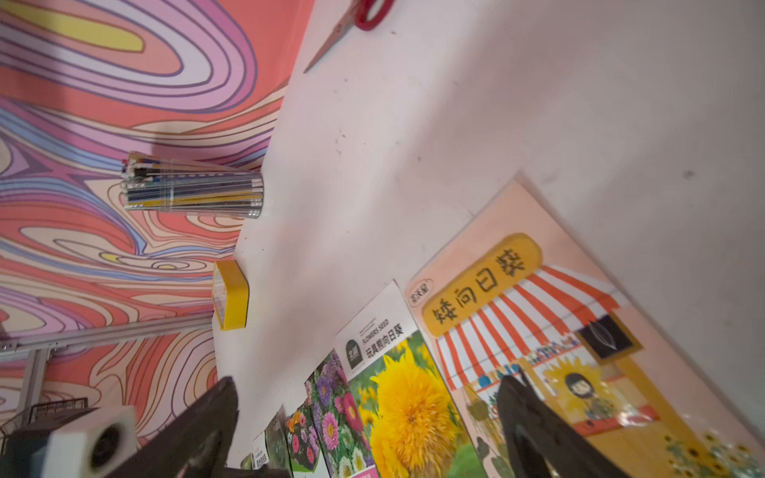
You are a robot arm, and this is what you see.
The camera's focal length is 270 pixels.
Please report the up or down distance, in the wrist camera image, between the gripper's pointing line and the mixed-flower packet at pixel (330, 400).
down: 20.6 cm
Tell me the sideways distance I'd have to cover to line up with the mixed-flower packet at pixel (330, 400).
left: 4.7 cm
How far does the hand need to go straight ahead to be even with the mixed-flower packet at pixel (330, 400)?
approximately 13.6 cm
